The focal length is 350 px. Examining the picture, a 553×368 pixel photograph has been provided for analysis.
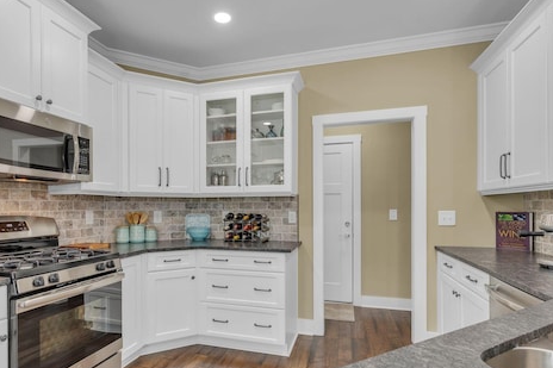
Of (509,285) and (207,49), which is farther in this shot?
(207,49)

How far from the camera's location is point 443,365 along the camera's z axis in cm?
74

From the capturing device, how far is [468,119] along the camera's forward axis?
10.6ft

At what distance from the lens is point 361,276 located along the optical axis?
4.50 m

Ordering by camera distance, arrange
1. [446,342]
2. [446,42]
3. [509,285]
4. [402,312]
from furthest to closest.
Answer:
[402,312]
[446,42]
[509,285]
[446,342]

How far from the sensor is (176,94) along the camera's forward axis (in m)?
3.34

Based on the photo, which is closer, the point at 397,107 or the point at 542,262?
the point at 542,262

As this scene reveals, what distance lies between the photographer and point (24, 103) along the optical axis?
1991 mm

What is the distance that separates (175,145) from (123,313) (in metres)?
1.58

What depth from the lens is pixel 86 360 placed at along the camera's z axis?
1.96 metres

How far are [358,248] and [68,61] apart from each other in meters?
3.65

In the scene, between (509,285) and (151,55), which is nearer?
(509,285)

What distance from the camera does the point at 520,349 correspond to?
3.04 ft

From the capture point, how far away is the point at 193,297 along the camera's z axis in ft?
9.77

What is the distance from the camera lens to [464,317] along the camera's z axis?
2516 mm

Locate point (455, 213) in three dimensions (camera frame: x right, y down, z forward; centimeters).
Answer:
(154, 27, 321)

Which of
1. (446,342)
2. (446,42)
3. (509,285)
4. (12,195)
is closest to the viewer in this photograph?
(446,342)

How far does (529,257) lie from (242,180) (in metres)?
2.23

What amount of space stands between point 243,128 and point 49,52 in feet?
5.39

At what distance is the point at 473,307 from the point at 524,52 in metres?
1.61

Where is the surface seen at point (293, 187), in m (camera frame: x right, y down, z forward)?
(0.15, 0.04, 3.31)

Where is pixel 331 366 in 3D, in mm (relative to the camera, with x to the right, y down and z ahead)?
(425, 1420, 2690)

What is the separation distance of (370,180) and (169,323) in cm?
294
